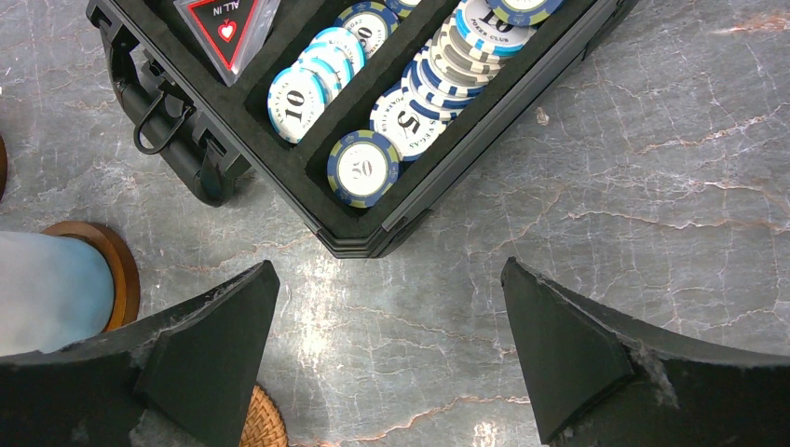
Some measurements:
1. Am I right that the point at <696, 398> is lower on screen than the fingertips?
yes
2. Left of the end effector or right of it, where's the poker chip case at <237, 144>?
left
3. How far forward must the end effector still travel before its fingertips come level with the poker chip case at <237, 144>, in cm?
8.6 cm
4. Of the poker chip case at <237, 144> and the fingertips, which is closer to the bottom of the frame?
the fingertips
